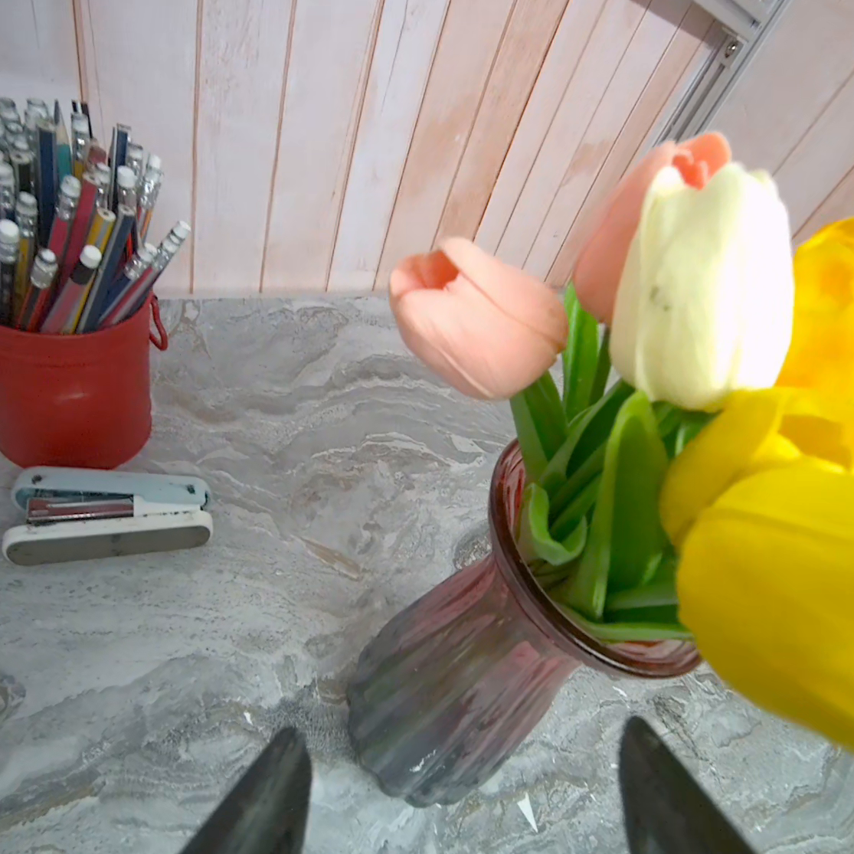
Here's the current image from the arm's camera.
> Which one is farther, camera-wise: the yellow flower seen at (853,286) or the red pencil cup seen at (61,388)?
red pencil cup
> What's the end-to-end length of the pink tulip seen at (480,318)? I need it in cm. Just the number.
4.4
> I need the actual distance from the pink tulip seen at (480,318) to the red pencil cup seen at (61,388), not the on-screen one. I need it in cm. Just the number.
28.3
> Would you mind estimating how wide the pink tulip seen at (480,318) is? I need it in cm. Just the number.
3.0
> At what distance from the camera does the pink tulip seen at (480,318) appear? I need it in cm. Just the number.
12.1
